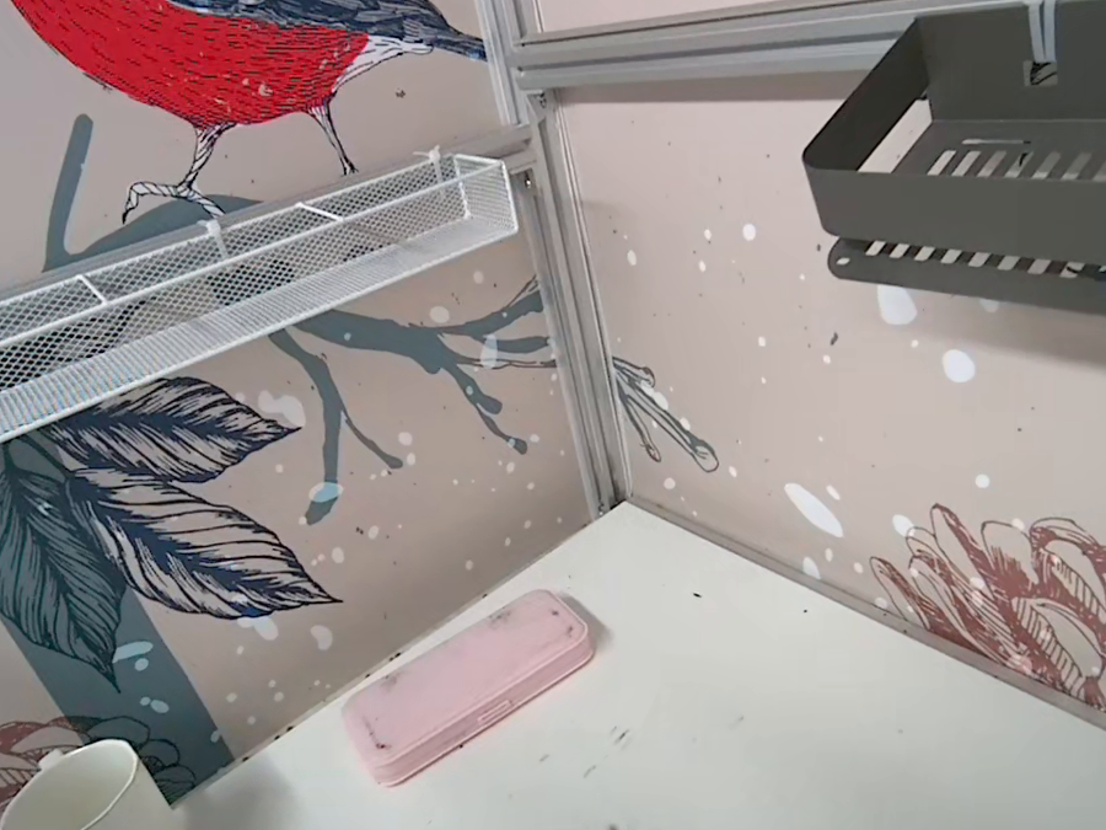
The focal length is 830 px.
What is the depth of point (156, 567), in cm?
67.5
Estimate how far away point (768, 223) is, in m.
0.64
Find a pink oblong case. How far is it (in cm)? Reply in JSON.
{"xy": [452, 692], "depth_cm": 67.1}
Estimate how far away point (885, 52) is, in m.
0.47
